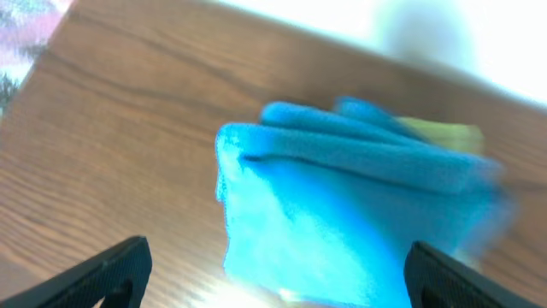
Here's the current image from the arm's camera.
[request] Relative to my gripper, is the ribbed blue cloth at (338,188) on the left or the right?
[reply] right
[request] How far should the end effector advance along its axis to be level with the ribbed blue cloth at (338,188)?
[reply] 79mm
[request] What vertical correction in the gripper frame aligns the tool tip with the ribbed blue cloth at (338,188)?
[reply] 25mm down
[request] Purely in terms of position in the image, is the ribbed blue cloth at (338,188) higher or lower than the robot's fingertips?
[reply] higher
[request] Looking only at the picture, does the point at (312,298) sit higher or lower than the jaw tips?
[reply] lower
